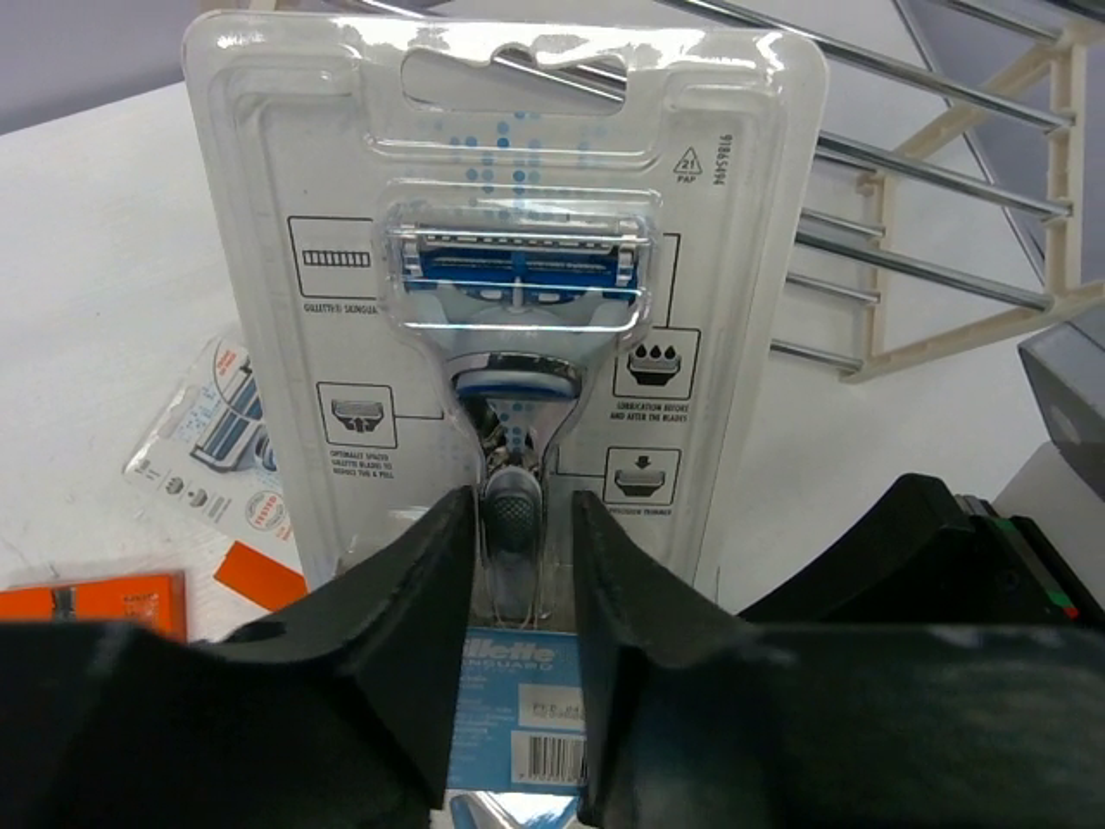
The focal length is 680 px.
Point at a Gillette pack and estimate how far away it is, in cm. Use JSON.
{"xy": [508, 237], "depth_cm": 12.0}
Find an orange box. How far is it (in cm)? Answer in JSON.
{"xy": [147, 600], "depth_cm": 40.7}
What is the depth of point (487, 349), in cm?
12.8
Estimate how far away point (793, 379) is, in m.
0.552
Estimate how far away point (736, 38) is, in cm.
10.8
